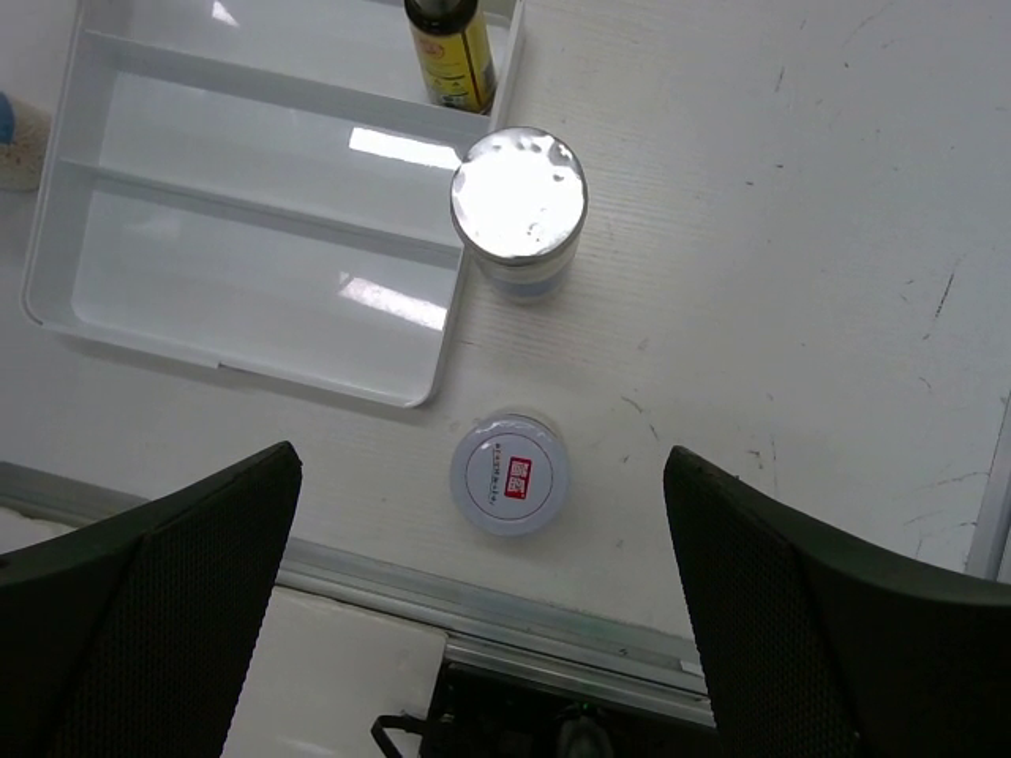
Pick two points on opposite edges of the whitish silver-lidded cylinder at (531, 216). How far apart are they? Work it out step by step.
Real span ≈ 5.6 cm
Edge pixels: (450, 193), (579, 230)
Span in pixels = √((579 - 450)² + (230 - 193)²) = 134 px
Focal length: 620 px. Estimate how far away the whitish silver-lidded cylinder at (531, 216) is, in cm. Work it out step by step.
Distance = focal length · real span / span in pixels = 620 · 5.6 / 134 = 25.9 cm
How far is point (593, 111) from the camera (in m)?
0.403
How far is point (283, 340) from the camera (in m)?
0.414
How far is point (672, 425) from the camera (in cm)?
40.3
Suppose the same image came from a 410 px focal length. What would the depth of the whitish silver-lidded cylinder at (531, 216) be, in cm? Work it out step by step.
Distance = focal length · real span / span in pixels = 410 · 5.6 / 134 = 17.1 cm
